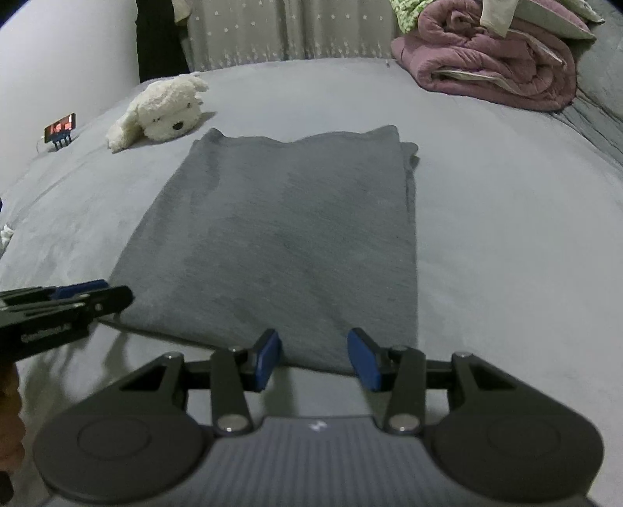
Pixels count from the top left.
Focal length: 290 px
I want to know how far the spot at pixel <389, 296> is from the camera.
A) 17.3 centimeters B) 28.2 centimeters
-> A
Between the spot at pixel <232, 304> and the spot at pixel <412, 110>, which is further from where the shot was taken?
A) the spot at pixel <412, 110> B) the spot at pixel <232, 304>
-> A
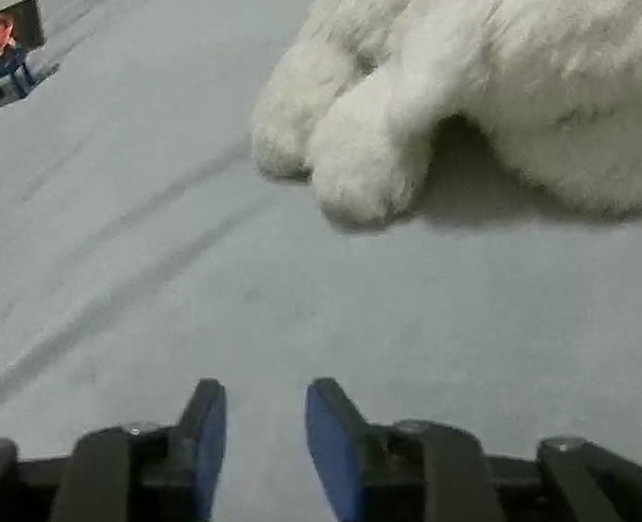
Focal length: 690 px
I want to know how far the spot at pixel <370, 325> is from the camera.
A) 28.5 centimeters B) 17.8 centimeters
-> A
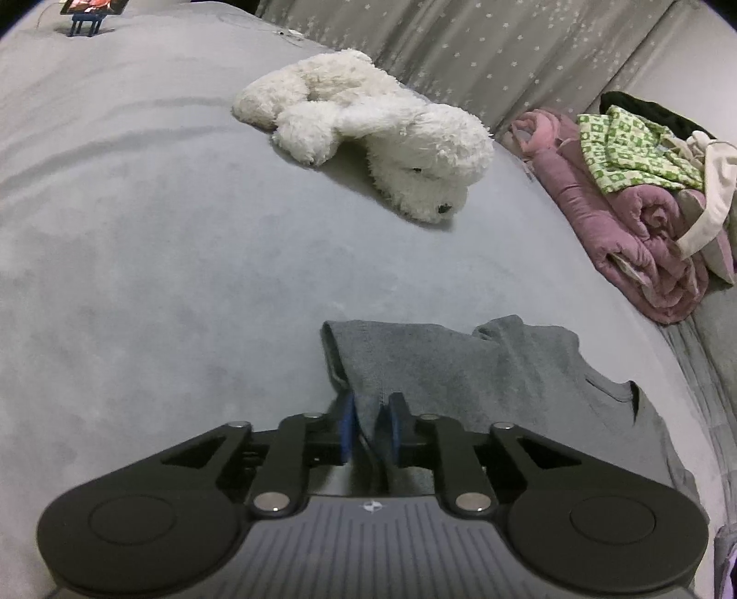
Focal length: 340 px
I want to know how far the spot at pixel <197, 87> is from the camera.
A) 20.7 centimeters B) 29.7 centimeters
-> B
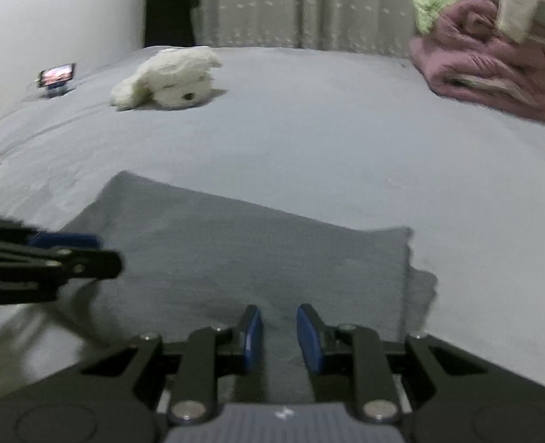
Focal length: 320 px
I want to know how far the spot at pixel <116, 118> is from the camera.
A) 33.7 centimeters B) 57.0 centimeters
-> B
